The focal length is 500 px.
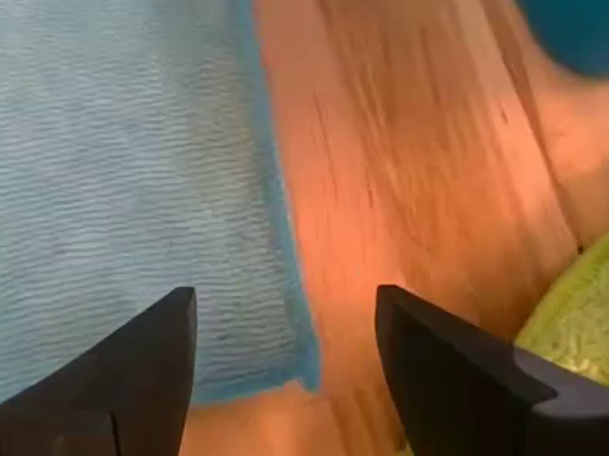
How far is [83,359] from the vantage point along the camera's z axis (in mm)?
67

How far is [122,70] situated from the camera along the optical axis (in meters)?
0.131

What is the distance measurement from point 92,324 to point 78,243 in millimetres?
21

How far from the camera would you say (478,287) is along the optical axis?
0.130 meters

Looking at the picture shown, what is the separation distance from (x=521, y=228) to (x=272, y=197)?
0.209 ft

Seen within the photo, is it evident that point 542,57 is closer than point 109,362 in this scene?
No

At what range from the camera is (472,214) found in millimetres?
132

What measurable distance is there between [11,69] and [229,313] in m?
0.092

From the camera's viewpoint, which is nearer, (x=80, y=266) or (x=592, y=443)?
(x=592, y=443)

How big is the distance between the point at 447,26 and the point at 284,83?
0.155ft

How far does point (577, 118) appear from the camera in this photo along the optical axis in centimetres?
13.8

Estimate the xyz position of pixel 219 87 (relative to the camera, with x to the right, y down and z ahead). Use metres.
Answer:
(-0.023, -0.038, 0.132)

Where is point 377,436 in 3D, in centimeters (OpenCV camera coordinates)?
(1.7, 5.1, 12.3)

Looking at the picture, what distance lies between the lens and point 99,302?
122 mm

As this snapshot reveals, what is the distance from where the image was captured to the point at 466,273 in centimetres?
13.0

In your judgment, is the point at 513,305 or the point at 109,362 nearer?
the point at 109,362

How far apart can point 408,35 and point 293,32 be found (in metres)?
0.031

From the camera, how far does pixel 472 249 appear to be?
13.1 cm

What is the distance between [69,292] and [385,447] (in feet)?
0.288

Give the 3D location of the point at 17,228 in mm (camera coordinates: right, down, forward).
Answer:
(-76, 0, 123)

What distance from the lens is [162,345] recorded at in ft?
0.245
